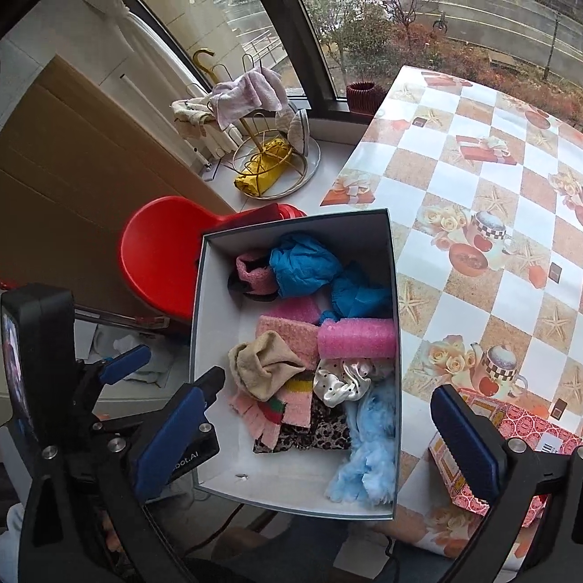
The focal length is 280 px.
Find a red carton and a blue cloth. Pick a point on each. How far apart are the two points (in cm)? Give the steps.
Red carton: pixel (511, 422), depth: about 13.3 cm
Blue cloth: pixel (302, 264), depth: about 28.0 cm
Difference across the image: about 18.2 cm
Depth difference = 28.0 - 13.3 = 14.7 cm
Distance = sqrt(difference across the image^2 + depth difference^2) = sqrt(18.2^2 + 14.7^2) = 23.4 cm
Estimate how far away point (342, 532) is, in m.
0.428
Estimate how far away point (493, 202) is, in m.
0.305
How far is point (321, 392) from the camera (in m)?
0.261
